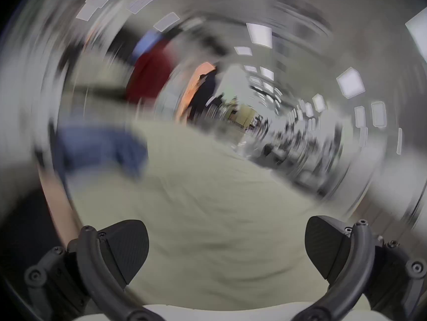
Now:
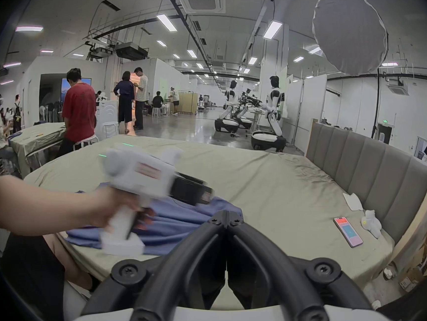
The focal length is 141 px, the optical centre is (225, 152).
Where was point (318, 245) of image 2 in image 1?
out of view
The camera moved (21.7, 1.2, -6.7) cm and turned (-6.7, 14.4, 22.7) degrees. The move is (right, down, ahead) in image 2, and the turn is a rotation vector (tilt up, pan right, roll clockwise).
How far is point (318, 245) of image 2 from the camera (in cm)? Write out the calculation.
Same point in image 1: out of view, so can't triangulate
Depth by eye ≈ 33.3 cm
